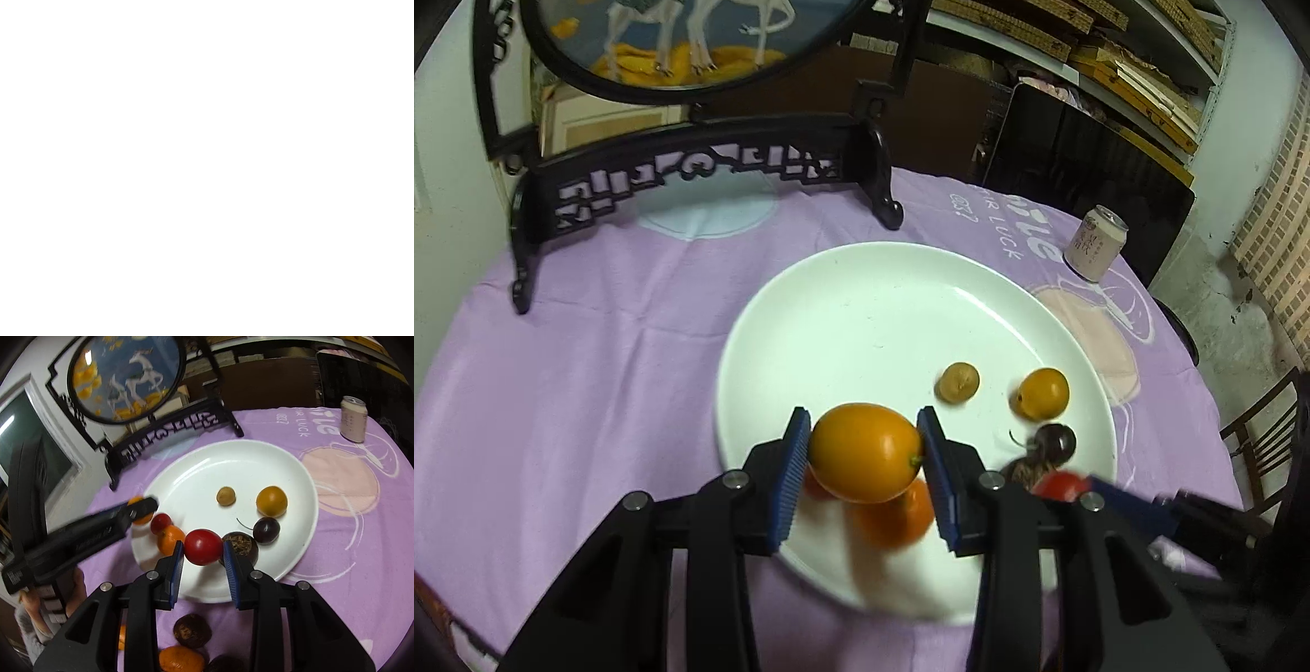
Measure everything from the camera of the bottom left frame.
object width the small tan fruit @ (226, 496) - 2.6 cm.
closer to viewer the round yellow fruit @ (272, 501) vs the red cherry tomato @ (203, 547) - The red cherry tomato.
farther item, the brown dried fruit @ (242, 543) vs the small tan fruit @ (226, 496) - The small tan fruit.
